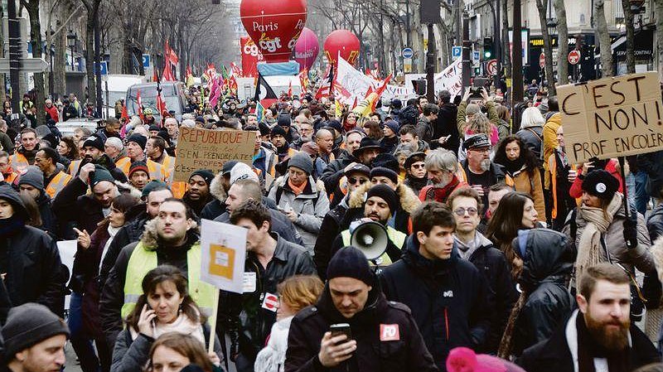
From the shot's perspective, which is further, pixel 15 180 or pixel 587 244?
pixel 15 180

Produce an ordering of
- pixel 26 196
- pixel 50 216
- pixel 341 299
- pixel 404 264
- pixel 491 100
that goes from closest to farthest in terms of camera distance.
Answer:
1. pixel 341 299
2. pixel 404 264
3. pixel 26 196
4. pixel 50 216
5. pixel 491 100

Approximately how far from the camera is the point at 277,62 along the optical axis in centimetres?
7163

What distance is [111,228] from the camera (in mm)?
12715

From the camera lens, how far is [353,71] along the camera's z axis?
34.4 metres

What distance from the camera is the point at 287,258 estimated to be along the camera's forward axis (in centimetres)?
1079

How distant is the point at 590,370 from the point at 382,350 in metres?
0.91

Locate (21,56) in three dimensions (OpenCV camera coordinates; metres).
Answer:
(-4.77, -1.99, 28.27)

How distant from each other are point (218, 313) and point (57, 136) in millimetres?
21053

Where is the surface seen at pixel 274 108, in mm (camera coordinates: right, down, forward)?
(-1147, -1557, 37190)

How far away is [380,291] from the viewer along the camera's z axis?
787 centimetres

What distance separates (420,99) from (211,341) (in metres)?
28.8

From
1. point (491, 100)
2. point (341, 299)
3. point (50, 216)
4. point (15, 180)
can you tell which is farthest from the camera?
point (491, 100)

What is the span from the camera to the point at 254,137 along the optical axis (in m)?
18.0

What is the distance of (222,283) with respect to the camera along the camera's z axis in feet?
30.9

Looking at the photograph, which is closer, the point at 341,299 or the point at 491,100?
the point at 341,299

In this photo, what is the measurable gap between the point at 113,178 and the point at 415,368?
29.8ft

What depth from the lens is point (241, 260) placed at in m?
9.32

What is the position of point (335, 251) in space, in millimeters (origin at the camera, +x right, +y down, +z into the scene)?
(23, 407, 11446)

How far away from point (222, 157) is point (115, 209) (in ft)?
17.5

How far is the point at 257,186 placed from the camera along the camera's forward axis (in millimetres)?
12517

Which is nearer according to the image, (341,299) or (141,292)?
(341,299)

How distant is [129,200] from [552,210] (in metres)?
7.13
